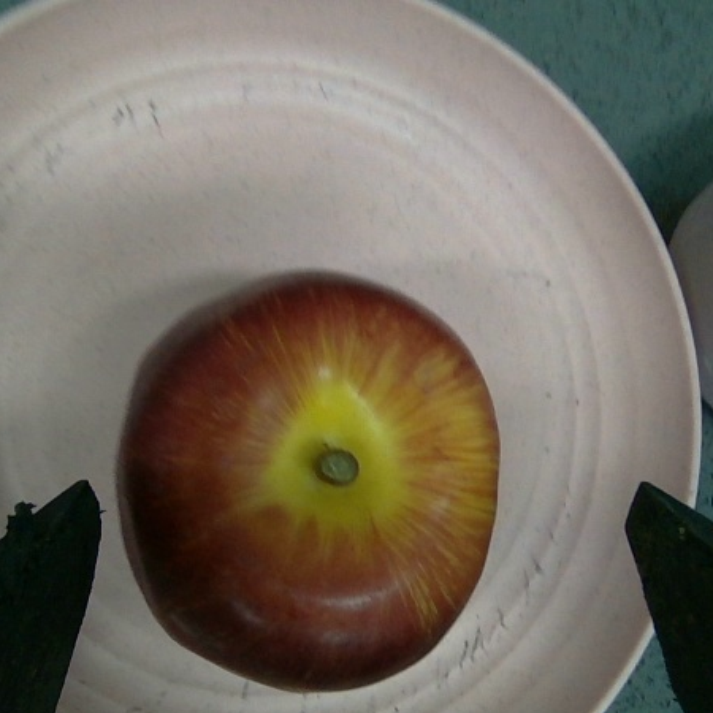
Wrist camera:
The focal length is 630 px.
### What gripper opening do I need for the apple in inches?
2.5 in

